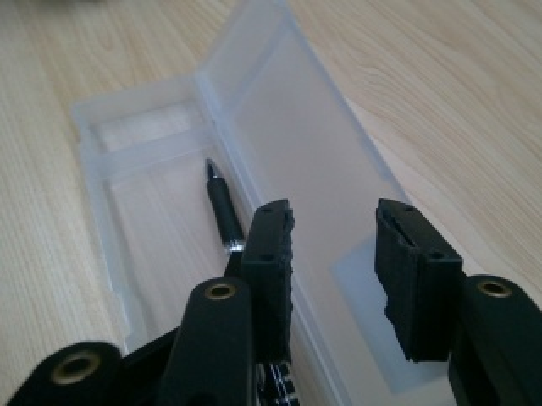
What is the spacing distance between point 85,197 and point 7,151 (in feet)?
0.187

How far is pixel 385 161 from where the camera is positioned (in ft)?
0.721

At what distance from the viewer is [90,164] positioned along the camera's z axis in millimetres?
220

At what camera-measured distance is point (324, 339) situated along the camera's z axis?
17.6 centimetres

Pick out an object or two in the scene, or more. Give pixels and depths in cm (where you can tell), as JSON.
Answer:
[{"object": "case", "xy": [283, 110]}, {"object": "pen", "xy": [226, 208], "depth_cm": 20.0}]

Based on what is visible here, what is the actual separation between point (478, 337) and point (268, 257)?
0.042m

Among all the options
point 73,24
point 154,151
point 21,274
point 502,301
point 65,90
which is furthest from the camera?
point 73,24

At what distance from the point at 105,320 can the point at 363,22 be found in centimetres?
26.9

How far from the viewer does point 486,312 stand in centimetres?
6.0

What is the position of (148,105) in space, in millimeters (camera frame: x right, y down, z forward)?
(-77, -62, 240)

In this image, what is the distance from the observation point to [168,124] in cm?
23.4

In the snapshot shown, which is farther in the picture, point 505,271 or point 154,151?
point 154,151

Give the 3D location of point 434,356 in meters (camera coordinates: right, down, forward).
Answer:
(0.035, 0.033, 0.075)

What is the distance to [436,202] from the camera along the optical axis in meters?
0.211

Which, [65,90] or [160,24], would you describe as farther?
[160,24]

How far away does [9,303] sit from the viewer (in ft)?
0.603

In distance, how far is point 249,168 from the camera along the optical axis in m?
0.223

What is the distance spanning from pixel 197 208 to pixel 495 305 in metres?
0.167
